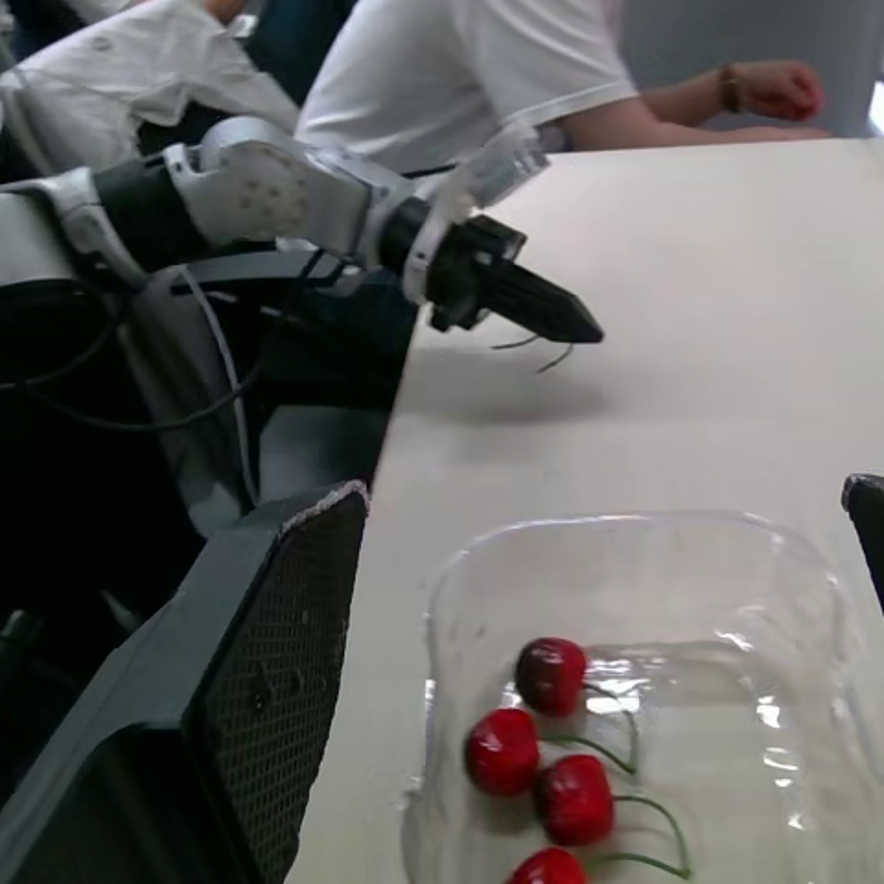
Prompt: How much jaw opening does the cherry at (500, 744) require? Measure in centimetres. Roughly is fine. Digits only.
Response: 3

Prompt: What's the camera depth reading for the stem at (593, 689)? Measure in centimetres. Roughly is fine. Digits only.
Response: 31

